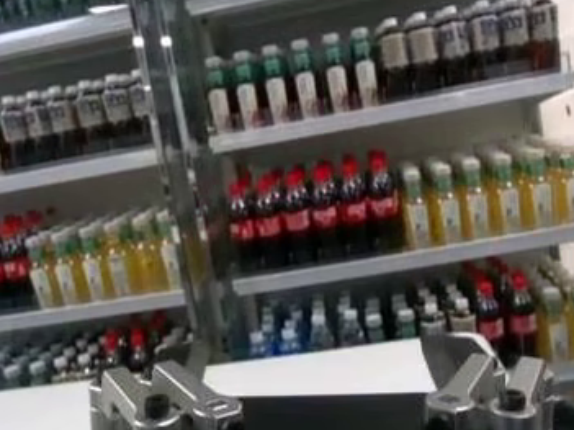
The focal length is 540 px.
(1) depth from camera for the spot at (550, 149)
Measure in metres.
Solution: roughly 1.272 m
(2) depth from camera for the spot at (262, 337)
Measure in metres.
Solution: roughly 1.379 m
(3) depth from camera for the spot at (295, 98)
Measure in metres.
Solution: roughly 1.353 m
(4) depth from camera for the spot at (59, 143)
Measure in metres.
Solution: roughly 1.420 m
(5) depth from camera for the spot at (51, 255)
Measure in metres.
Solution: roughly 1.439 m
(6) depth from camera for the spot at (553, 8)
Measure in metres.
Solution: roughly 1.228 m
